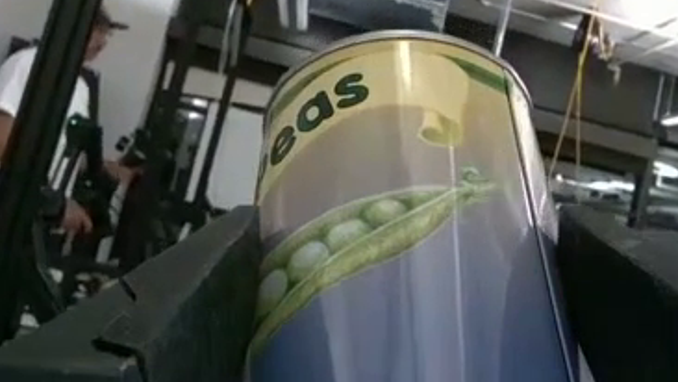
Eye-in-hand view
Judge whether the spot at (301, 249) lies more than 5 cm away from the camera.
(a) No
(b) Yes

(b)

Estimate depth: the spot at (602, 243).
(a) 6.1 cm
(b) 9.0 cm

(b)

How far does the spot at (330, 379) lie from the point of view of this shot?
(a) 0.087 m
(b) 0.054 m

(a)

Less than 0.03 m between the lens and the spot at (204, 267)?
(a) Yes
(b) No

(b)

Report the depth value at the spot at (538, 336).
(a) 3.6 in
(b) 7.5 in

(a)

